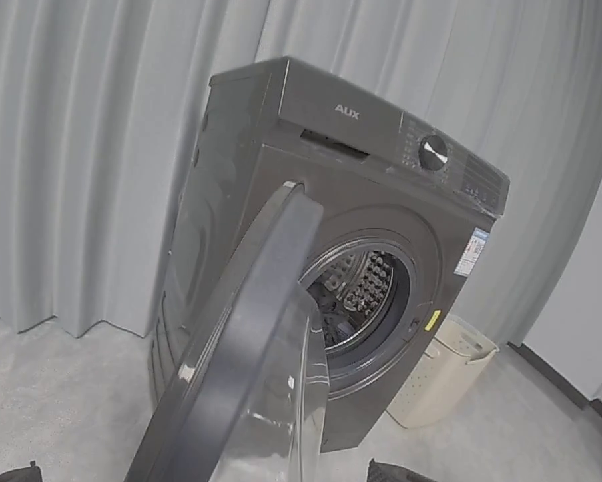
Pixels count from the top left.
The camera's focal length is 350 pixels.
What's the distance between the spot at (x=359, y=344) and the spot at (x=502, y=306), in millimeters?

1752

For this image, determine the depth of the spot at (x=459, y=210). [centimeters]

70.8

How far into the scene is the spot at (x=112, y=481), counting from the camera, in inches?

21.7

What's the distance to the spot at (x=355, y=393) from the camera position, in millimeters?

816

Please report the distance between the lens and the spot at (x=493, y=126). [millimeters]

1468

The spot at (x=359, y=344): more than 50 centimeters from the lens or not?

yes

